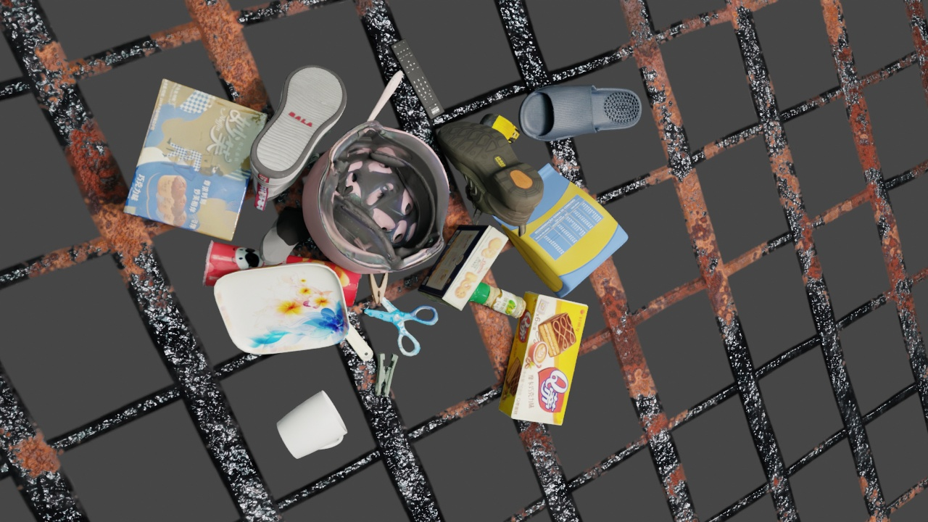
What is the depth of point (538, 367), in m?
1.204
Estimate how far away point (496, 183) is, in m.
1.090
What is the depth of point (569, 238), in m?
1.167
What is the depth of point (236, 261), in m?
1.010
